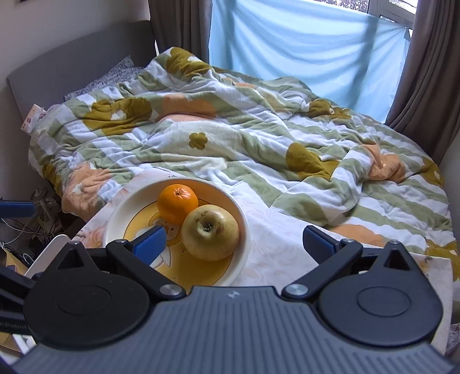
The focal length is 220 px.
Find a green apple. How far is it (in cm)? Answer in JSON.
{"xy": [210, 229], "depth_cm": 23.6}
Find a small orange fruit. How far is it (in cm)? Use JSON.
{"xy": [178, 200], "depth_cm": 27.2}
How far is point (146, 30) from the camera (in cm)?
117.0
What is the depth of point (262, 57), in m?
1.26
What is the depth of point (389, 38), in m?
0.79
